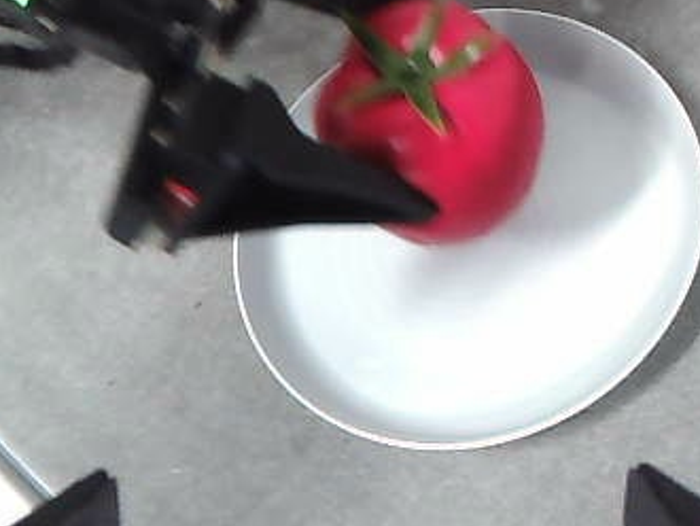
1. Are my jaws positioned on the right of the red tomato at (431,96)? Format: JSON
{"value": false}
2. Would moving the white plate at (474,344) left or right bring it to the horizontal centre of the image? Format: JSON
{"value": "left"}
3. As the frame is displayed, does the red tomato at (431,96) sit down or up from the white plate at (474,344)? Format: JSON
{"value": "up"}
